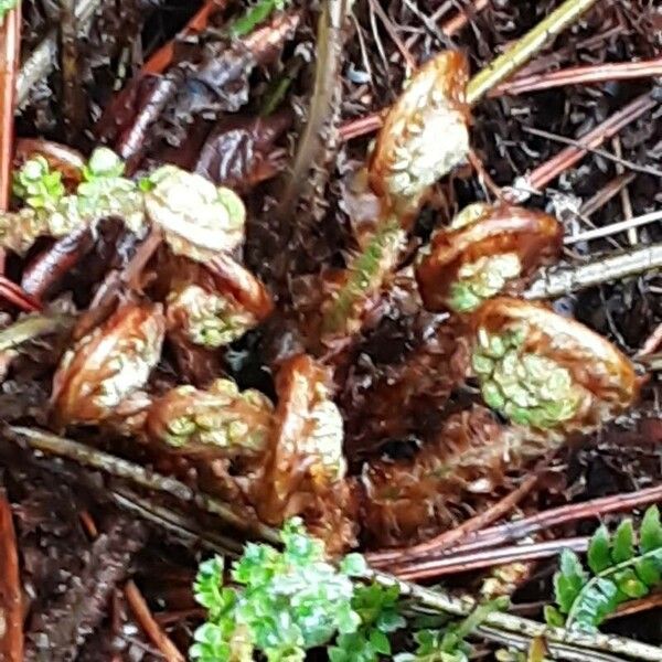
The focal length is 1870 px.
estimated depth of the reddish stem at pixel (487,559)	9.3 inches
